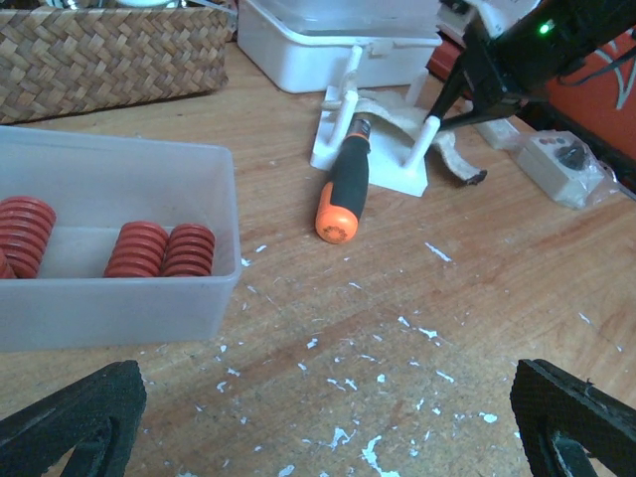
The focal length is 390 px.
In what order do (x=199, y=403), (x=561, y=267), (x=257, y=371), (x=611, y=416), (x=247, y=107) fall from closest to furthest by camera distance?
1. (x=611, y=416)
2. (x=199, y=403)
3. (x=257, y=371)
4. (x=561, y=267)
5. (x=247, y=107)

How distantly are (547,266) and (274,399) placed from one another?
0.972ft

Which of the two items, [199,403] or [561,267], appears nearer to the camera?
[199,403]

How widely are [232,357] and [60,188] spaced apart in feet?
0.496

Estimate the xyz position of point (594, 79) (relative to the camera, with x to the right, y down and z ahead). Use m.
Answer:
(0.429, -0.259, 0.608)

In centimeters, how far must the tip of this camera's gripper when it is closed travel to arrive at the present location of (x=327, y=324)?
17.1

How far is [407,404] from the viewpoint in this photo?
0.240m

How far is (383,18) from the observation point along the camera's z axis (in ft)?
1.530

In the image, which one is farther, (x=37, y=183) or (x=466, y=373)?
(x=466, y=373)

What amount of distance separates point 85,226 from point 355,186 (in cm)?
20.1

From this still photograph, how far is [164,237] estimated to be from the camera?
246mm

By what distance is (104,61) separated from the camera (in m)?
0.319

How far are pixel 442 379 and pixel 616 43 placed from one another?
2.021 ft

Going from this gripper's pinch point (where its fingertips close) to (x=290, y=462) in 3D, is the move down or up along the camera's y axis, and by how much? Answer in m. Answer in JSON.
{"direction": "down", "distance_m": 0.081}

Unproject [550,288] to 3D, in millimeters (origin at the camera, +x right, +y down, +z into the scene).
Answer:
(207, 42, 354)

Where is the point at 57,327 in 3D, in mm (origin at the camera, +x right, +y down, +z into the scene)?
(-132, 41, 188)

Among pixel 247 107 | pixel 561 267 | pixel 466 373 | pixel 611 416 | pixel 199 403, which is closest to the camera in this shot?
pixel 611 416

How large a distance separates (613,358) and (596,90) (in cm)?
48.9

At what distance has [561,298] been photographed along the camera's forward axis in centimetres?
34.8

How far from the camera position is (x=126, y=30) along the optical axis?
0.315 m

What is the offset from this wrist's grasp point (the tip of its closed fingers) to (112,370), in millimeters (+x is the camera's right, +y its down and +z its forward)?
(-47, -6, -11)

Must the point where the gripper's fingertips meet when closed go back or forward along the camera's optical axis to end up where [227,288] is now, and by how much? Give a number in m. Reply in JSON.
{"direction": "forward", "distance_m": 0.093}

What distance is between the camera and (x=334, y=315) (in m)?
0.272

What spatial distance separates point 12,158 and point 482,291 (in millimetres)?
343

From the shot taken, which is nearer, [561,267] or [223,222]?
[223,222]

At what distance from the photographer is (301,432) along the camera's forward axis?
213mm

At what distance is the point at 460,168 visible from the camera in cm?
42.3
